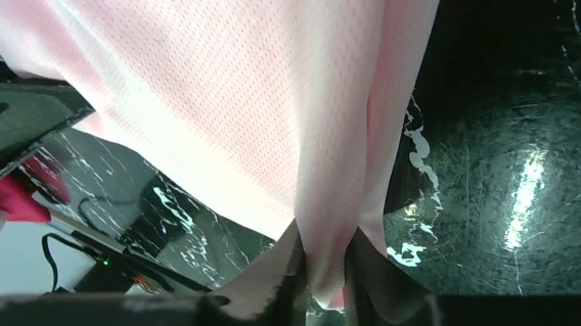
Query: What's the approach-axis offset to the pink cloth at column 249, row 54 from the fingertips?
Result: 0.025 meters.
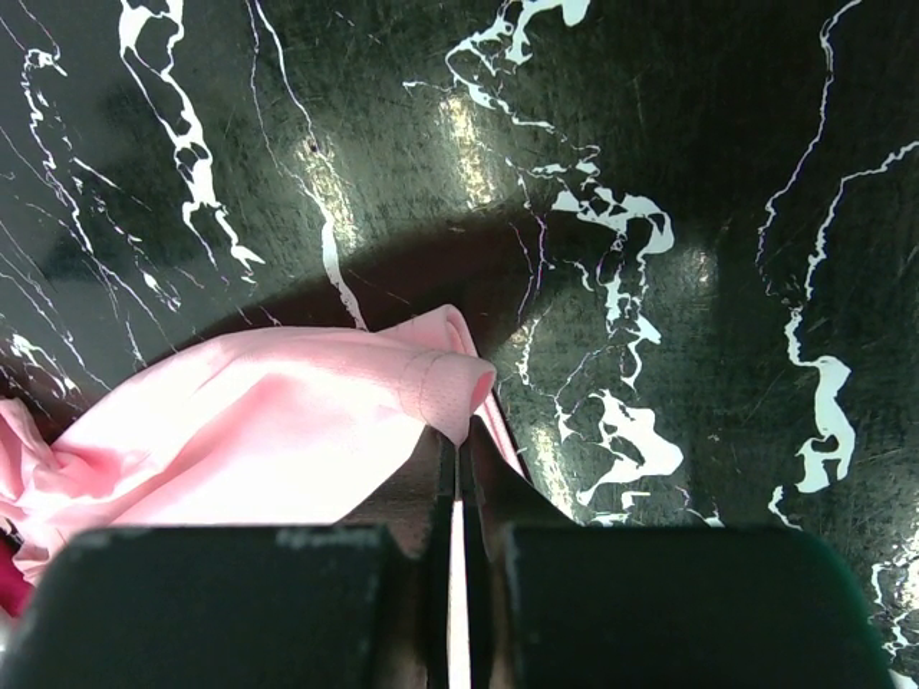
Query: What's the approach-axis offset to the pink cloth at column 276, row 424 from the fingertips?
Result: 0.038 meters.
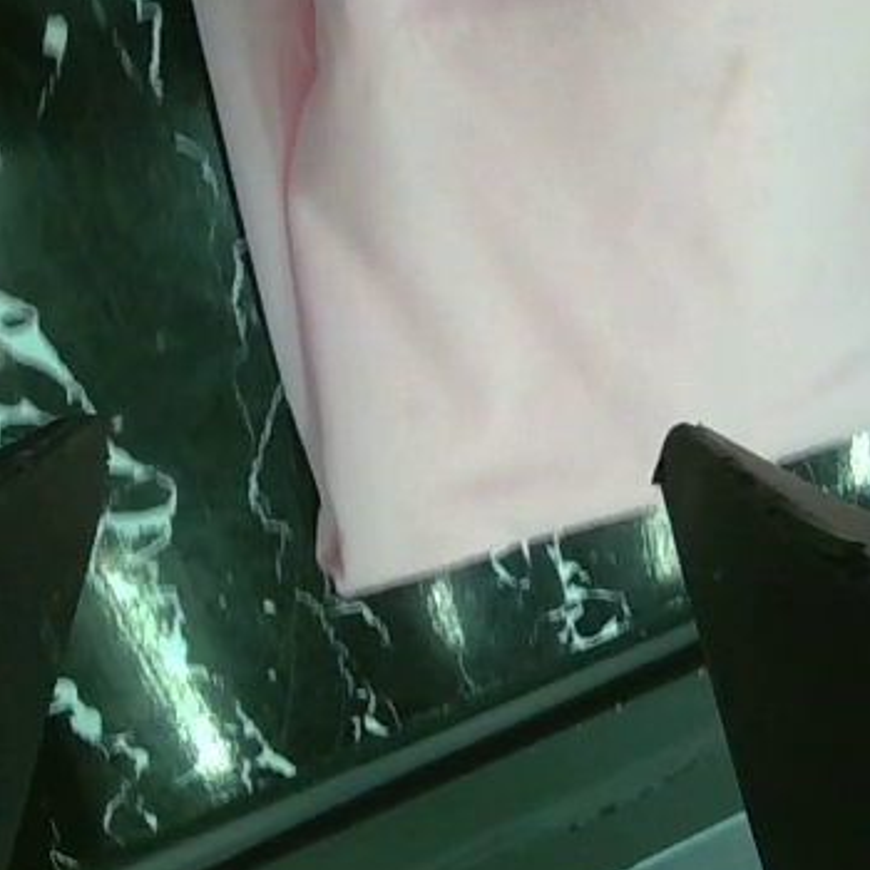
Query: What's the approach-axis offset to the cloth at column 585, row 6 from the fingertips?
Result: 0.094 meters.
